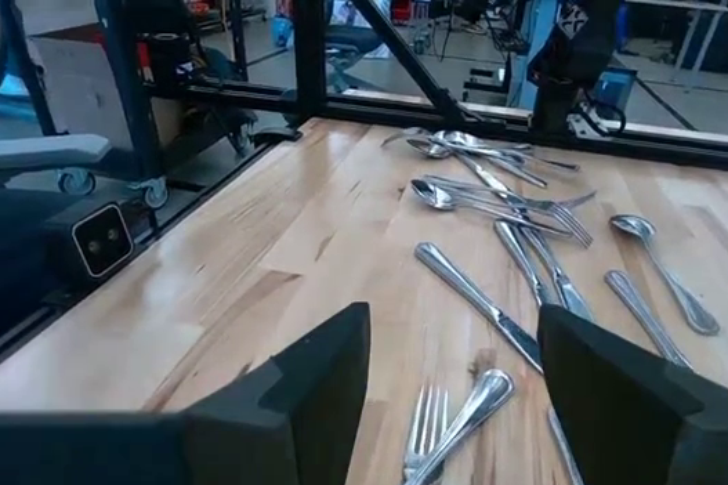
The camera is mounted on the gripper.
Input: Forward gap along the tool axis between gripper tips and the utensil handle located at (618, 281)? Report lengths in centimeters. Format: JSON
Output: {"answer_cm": 24.2}
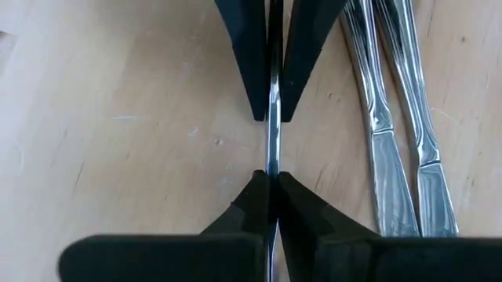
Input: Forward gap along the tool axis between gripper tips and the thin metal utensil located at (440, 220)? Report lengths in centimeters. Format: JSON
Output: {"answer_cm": 0.8}
